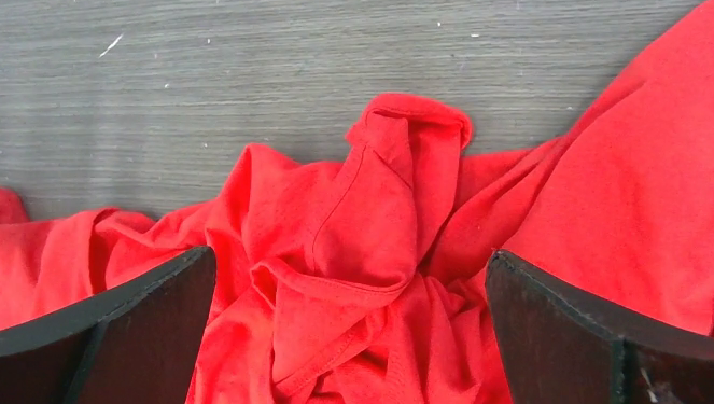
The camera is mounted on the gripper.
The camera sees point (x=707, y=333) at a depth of 7.7 inches.
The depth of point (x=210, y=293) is 5.8 inches.
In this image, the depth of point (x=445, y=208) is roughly 9.0 inches.
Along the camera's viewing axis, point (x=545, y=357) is 4.1 inches out.
